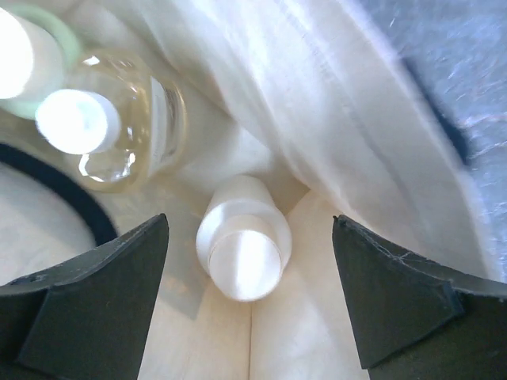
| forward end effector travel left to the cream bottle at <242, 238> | 0.5 inches. |
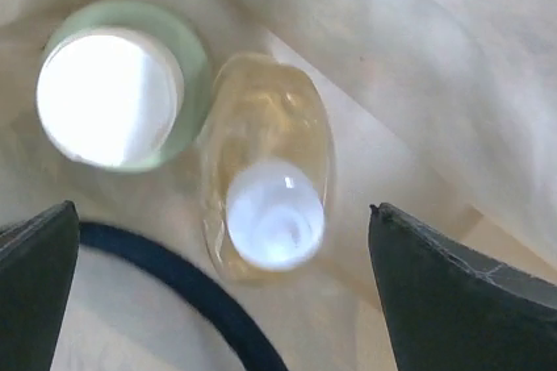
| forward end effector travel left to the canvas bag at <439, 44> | 3.2 inches. |
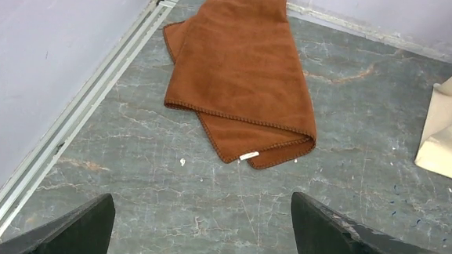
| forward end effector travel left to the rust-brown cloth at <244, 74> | 11.5 inches. |
